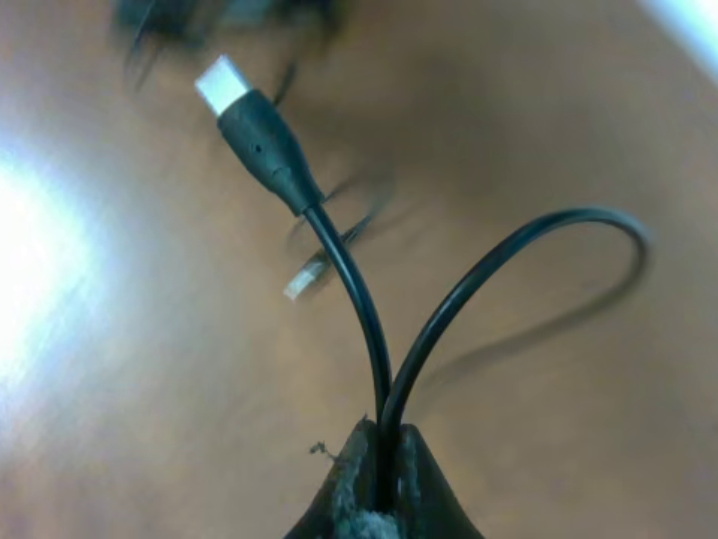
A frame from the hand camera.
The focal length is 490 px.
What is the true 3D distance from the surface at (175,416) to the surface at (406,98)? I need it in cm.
29.4 cm
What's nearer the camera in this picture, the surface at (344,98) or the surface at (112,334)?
the surface at (112,334)
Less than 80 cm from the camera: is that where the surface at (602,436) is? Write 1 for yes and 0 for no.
1
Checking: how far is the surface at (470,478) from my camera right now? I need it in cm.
30.0 cm
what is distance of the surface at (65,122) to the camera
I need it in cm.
38.3 cm
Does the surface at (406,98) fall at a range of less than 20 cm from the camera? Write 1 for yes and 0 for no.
0
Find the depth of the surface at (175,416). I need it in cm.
31.0 cm
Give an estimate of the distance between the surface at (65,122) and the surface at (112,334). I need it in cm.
17.6 cm
